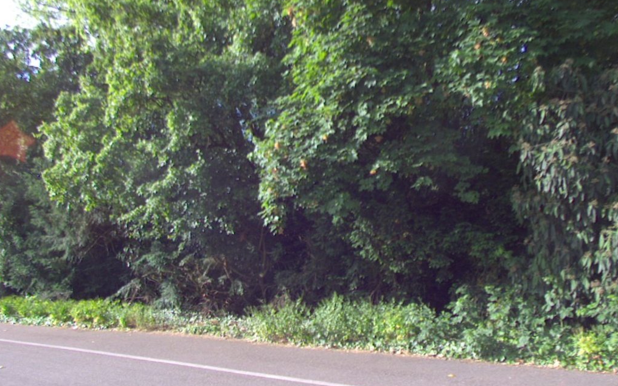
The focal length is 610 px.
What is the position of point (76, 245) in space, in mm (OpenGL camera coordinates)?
(-6098, -1338, -15665)

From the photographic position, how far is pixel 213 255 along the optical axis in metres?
13.2

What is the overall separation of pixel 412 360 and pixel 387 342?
1.20 metres

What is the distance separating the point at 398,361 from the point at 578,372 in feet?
8.00

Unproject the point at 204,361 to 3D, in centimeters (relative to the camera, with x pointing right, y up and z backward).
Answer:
(-175, -272, -982)

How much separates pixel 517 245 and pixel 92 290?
14.2 metres

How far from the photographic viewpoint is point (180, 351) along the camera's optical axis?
11.1 metres

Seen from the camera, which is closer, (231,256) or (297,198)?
(297,198)

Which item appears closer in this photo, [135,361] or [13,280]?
[135,361]

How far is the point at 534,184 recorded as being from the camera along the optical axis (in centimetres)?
850

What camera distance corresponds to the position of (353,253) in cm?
1216

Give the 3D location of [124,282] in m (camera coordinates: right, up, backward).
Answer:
(-5.74, -2.73, -18.54)

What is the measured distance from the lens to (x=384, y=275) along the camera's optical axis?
413 inches

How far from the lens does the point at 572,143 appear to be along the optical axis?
25.2ft

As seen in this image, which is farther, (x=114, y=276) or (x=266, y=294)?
(x=114, y=276)

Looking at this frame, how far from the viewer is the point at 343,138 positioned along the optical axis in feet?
29.5

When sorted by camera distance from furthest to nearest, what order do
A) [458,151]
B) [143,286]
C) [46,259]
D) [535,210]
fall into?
1. [46,259]
2. [143,286]
3. [458,151]
4. [535,210]

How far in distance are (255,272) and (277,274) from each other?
54cm

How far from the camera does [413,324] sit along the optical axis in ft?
29.4

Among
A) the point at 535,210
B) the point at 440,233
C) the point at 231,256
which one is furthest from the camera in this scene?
the point at 231,256

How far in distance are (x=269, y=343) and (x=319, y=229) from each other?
2931 mm

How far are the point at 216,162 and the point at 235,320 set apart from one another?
4270 mm

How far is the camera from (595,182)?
7488mm
